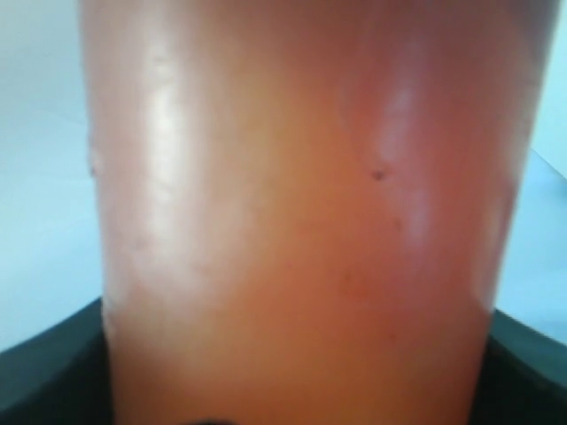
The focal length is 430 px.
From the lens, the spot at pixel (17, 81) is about 0.246 meters away.
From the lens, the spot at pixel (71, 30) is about 0.256 meters away.
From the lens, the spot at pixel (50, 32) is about 0.248 meters away.
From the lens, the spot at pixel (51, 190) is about 0.267 meters away.
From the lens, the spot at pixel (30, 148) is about 0.259 meters away.
